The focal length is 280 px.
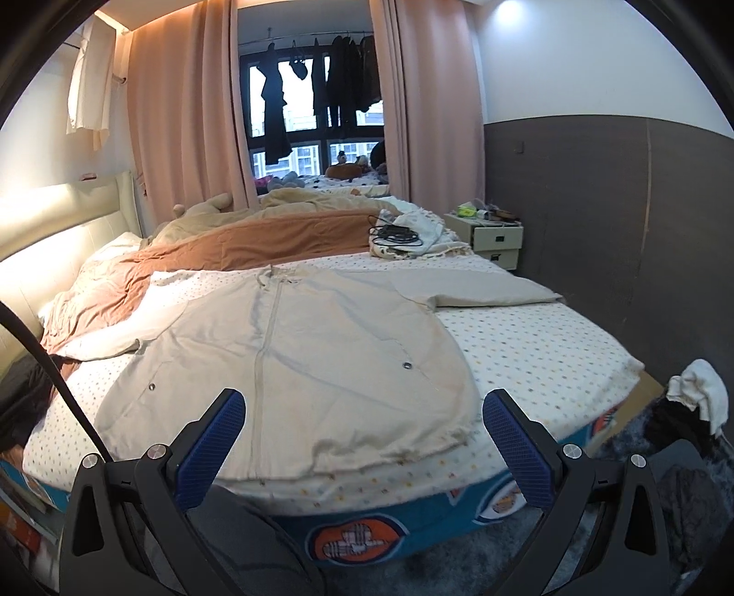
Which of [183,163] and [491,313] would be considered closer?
[491,313]

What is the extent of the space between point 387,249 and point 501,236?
106.4 centimetres

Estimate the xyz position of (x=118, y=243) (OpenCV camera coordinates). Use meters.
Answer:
(-1.143, -0.328, 0.960)

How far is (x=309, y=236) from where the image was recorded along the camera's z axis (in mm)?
1020

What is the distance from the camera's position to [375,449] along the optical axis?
0.908ft

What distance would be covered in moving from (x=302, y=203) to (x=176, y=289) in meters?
0.586

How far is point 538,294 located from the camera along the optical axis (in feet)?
1.886

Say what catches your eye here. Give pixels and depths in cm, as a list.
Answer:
- bed (550, 349): 42.1 cm

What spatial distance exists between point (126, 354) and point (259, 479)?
44.8 centimetres

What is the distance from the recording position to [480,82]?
146.5cm

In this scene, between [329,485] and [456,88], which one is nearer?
[329,485]

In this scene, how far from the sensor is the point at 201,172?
4.965ft

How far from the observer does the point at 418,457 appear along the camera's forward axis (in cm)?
27.0

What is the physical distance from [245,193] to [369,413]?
172.0 cm

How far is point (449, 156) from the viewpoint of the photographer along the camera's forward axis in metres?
1.671

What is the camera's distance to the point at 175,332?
0.514 metres

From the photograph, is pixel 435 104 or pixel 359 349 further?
pixel 435 104

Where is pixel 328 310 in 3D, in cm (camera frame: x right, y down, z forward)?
(-6.4, -0.5, 54.7)
